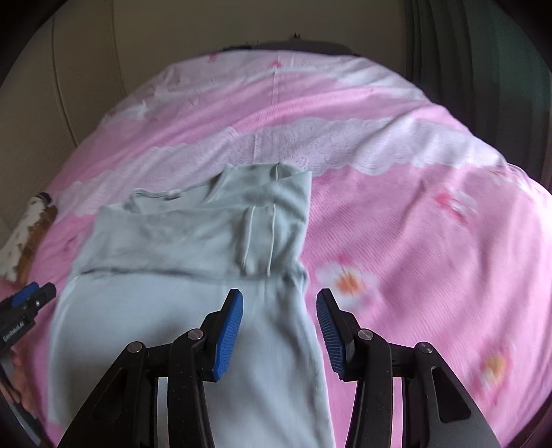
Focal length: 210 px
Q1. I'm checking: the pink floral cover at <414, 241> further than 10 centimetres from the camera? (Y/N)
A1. Y.

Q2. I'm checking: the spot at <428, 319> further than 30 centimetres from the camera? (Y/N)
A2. N.

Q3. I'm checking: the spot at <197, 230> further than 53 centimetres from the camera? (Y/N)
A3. N.

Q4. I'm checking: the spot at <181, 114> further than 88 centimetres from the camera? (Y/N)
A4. N.

